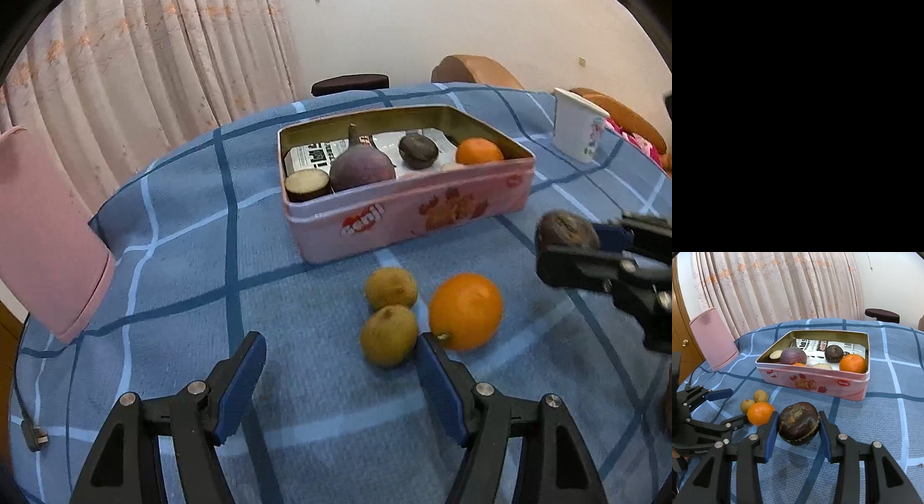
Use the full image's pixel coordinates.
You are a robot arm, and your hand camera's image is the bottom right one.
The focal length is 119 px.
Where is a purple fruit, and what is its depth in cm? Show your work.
Location: (793, 355)
Endpoints: (780, 355), (806, 355)
Span in pixels = 806 - 780 = 26 px
Actual span ≈ 4.8 cm
Depth = focal length · actual span / span in pixels = 119 · 4.8 / 26 = 22.0 cm
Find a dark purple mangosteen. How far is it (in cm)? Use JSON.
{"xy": [798, 423], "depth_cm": 9.5}
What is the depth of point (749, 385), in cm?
24.8
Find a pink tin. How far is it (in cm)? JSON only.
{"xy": [820, 383], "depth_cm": 17.1}
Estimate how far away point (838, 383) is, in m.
0.153
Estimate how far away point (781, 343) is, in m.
0.280
